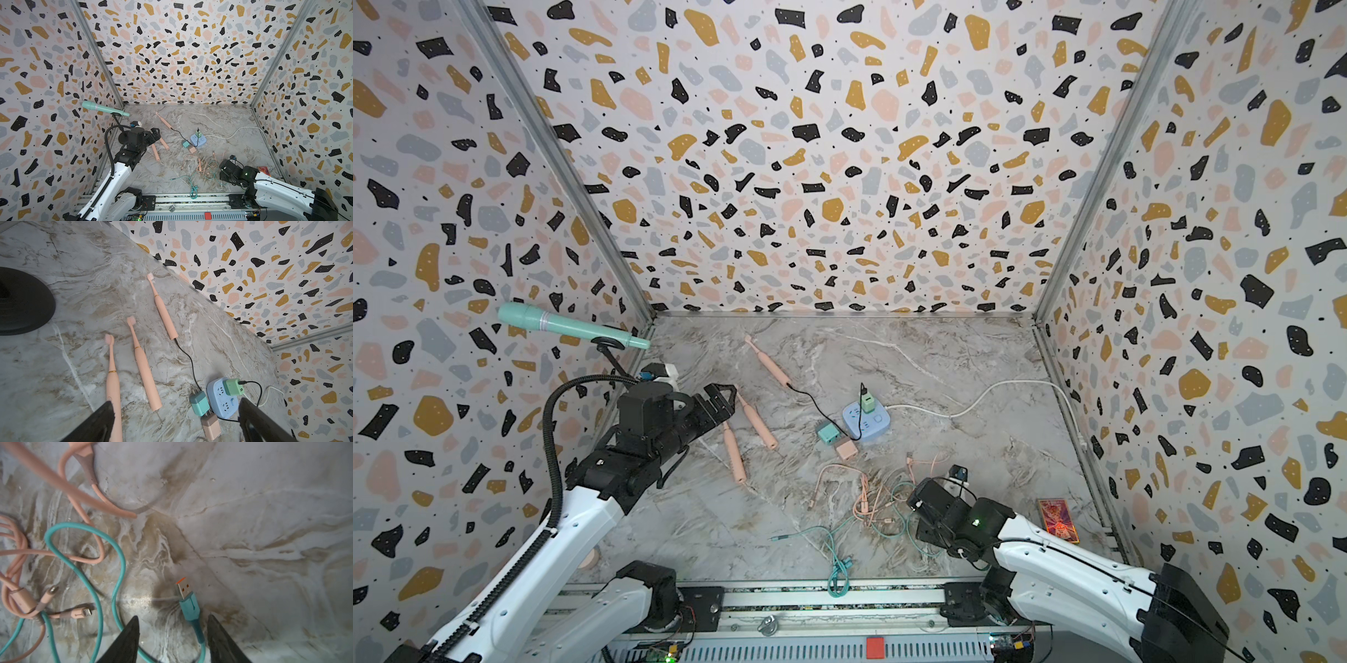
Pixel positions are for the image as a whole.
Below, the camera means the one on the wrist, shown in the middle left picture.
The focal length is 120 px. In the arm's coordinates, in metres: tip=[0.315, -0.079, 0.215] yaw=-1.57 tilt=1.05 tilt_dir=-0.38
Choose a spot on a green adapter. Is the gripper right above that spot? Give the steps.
Green adapter: pixel (232, 387)
Spot straight below the gripper: (118, 404)
Offset right in the picture ≈ 0.290 m
Offset up in the picture ≈ 0.041 m
Picture right, in the arm's axes = (cos(yaw), sin(yaw)) = (cos(-1.57), sin(-1.57)) = (0.001, -1.000)
Picture up, in the arm's axes = (-sin(yaw), cos(yaw)) = (1.000, 0.001)
Move = offset right * picture right + offset up * picture up = 0.290 * (0.001, -1.000) + 0.041 * (1.000, 0.001) = (0.041, -0.290) m
New position = tip + move = (0.315, -0.079) + (0.041, -0.290) = (0.356, -0.369) m
Distance to move = sqrt(0.041^2 + (-0.290)^2) = 0.293 m
Lined up (within 0.02 m)? 0.293 >= 0.02, so no
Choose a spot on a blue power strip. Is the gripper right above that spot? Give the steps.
Blue power strip: pixel (221, 403)
Spot straight below the gripper: (118, 404)
Offset right in the picture ≈ 0.272 m
Offset up in the picture ≈ 0.003 m
Picture right, in the arm's axes = (cos(yaw), sin(yaw)) = (cos(-1.57), sin(-1.57)) = (0.001, -1.000)
Picture up, in the arm's axes = (-sin(yaw), cos(yaw)) = (1.000, 0.001)
Move = offset right * picture right + offset up * picture up = 0.272 * (0.001, -1.000) + 0.003 * (1.000, 0.001) = (0.003, -0.272) m
New position = tip + move = (0.315, -0.079) + (0.003, -0.272) = (0.318, -0.351) m
Distance to move = sqrt(0.003^2 + (-0.272)^2) = 0.272 m
Lined up (within 0.02 m)? 0.272 >= 0.02, so no
